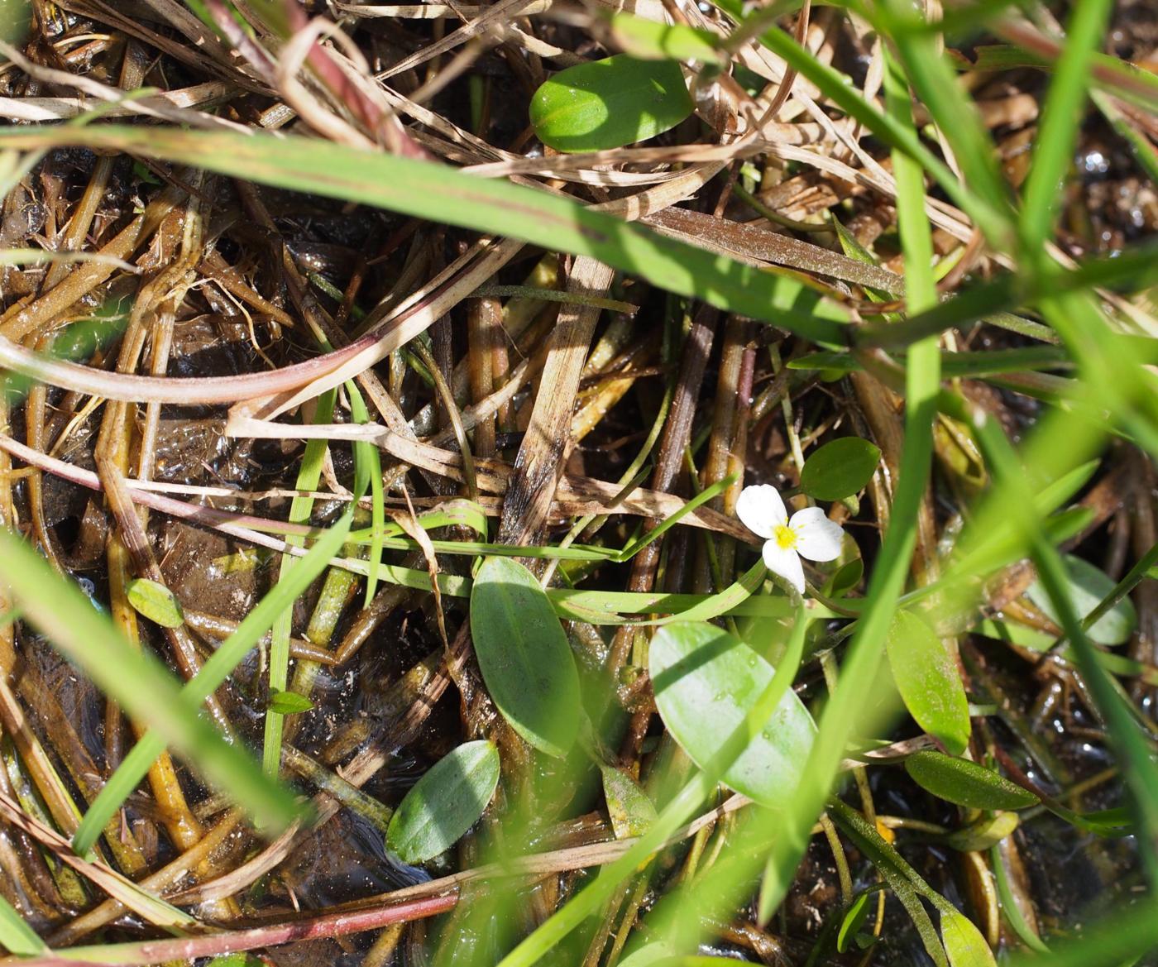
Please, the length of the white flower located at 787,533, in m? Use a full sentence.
The longest measurement of the white flower located at 787,533 is around 0.012 metres.

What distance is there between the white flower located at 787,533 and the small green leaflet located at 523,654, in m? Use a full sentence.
Between the white flower located at 787,533 and the small green leaflet located at 523,654, the distance is 0.031 metres.

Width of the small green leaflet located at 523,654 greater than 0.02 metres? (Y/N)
N

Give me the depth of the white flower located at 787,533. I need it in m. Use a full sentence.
From the viewpoint of this photo, the white flower located at 787,533 is 0.146 metres away.

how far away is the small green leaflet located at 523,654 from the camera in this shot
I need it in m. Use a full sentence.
The photo places the small green leaflet located at 523,654 at a depth of 0.144 metres.

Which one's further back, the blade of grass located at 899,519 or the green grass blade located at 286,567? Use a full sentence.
Of the blade of grass located at 899,519 and the green grass blade located at 286,567, the camera is farther from the green grass blade.

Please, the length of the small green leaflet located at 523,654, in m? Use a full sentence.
The longest measurement of the small green leaflet located at 523,654 is around 0.022 metres.

